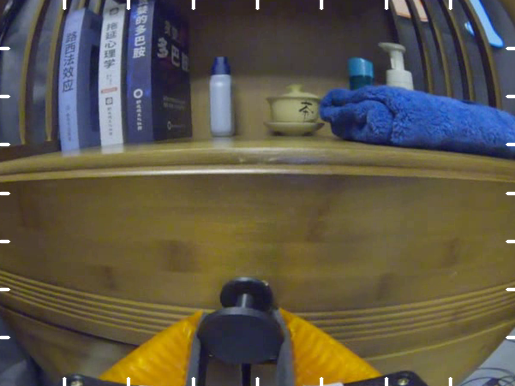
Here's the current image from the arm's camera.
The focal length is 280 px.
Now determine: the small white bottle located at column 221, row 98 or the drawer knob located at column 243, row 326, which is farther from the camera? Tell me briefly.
Probably the small white bottle.

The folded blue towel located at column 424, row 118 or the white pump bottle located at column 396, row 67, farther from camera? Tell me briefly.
The white pump bottle is more distant.

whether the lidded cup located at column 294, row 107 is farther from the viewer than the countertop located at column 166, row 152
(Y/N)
Y

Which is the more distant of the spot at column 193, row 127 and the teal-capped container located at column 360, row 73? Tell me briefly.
It would be the spot at column 193, row 127.

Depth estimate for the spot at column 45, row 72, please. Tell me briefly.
25.9 centimeters or so.

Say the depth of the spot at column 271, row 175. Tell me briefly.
The depth is 12.6 centimeters.

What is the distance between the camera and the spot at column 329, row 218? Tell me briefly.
I'd say 12.8 centimeters.

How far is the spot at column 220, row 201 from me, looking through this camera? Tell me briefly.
Somewhere near 12.9 centimeters.

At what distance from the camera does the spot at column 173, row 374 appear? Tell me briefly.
It's roughly 7.7 centimeters from the lens.

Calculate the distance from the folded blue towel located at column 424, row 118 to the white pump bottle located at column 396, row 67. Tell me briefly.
About 28.1 centimeters apart.

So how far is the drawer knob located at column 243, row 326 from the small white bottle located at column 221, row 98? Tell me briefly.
Somewhere around 34.7 centimeters.

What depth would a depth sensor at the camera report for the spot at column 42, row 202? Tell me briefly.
The depth is 13.4 centimeters.

